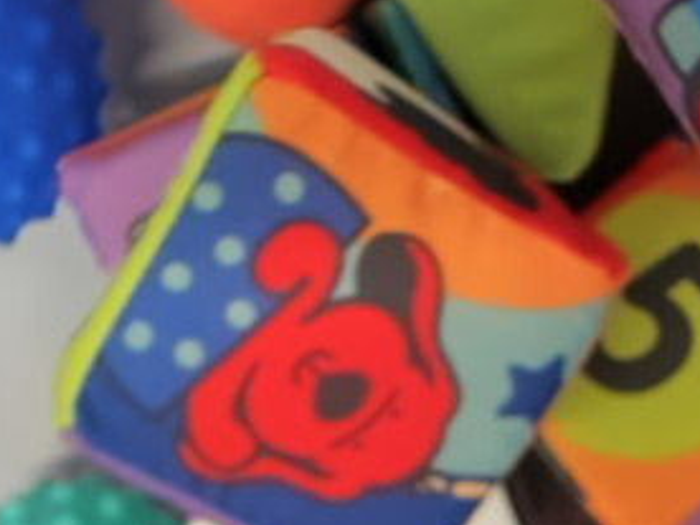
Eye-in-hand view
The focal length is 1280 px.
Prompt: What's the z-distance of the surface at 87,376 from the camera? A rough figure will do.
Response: Approximately 0.23 meters.

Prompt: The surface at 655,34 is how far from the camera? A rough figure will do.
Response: Approximately 0.25 meters.

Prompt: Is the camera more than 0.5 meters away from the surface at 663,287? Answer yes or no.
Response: No.

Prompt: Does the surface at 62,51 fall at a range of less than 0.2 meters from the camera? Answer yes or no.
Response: No.

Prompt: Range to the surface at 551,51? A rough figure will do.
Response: Approximately 0.29 meters.

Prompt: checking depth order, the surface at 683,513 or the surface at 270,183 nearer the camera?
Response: The surface at 270,183.

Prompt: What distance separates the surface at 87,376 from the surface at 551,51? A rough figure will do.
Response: Approximately 0.13 meters.

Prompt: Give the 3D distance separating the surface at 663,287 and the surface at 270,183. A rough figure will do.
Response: Approximately 0.12 meters.

